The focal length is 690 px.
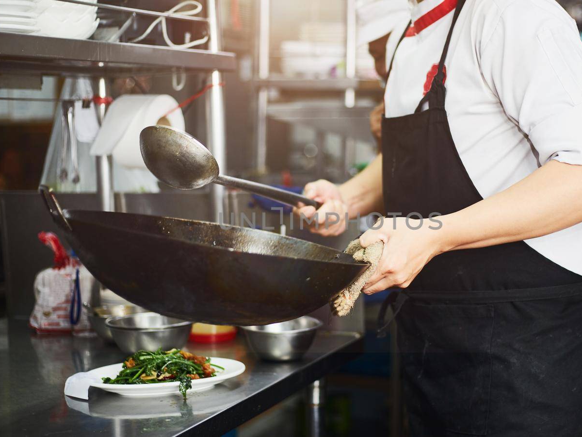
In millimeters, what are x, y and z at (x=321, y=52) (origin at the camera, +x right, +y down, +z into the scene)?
(160, -872, 3641)

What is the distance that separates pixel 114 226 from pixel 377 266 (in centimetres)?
35

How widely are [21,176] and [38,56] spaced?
3.63m

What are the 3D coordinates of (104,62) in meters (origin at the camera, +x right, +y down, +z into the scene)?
(-0.37, -0.31, 1.41)

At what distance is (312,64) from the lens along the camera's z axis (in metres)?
3.64

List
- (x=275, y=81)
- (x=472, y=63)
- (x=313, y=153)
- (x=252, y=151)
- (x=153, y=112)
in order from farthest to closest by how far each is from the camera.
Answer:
1. (x=313, y=153)
2. (x=252, y=151)
3. (x=275, y=81)
4. (x=153, y=112)
5. (x=472, y=63)

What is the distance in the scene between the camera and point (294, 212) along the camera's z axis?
5.38 ft

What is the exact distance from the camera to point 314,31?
3792 millimetres

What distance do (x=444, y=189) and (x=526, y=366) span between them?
0.33m

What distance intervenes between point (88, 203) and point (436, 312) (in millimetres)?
1199

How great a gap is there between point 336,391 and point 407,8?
1.84m

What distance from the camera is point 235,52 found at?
4.23m

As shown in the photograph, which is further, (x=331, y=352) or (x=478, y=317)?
(x=331, y=352)

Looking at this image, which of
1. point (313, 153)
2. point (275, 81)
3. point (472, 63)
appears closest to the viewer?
point (472, 63)

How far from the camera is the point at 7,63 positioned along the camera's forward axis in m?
1.47

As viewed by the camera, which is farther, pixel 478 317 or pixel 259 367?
pixel 259 367

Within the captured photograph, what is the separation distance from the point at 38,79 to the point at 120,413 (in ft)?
2.68

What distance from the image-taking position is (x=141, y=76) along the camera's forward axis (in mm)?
1822

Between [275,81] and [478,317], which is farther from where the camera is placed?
[275,81]

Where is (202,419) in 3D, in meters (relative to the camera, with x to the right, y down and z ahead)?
(-0.14, 0.32, 1.12)

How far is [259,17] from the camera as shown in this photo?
3.65m

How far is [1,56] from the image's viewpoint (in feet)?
4.29

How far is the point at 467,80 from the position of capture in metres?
1.15
